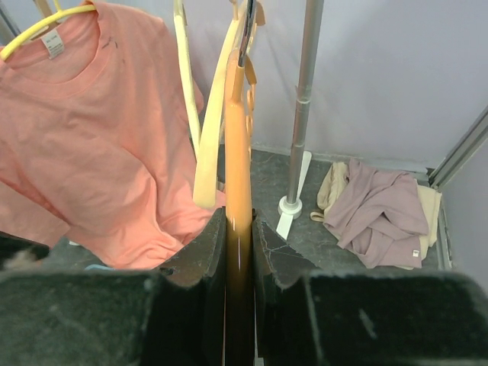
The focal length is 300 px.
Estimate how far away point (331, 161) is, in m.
0.841
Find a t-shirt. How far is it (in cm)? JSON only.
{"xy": [97, 158], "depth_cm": 52.0}
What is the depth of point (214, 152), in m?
0.323
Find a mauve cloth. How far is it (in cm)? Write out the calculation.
Location: (377, 216)
Endpoints: (332, 206), (427, 230)
Span in the image = √((427 - 332)² + (230 - 206)²) = 98 px
Physical span ≈ 21.4 cm
Distance from the camera = focal length × physical span / span in the image = 300 × 21.4 / 98 = 65.5 cm
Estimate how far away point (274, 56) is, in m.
0.637
